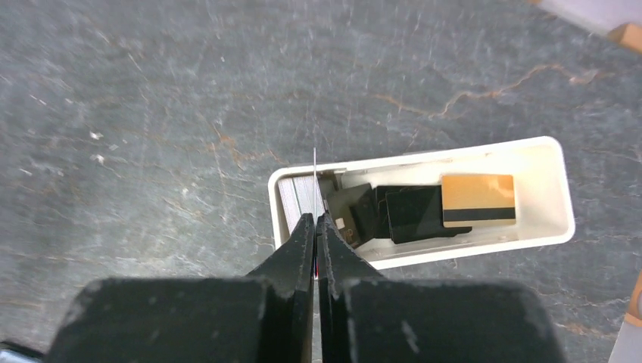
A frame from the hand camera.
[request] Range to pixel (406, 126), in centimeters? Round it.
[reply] 36
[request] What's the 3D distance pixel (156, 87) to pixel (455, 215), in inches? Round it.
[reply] 14
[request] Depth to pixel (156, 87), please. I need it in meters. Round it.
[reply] 0.35
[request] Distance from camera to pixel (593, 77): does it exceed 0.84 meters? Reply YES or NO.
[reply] NO
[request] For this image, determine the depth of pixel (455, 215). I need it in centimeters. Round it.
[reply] 34
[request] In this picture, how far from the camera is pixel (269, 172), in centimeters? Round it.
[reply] 35
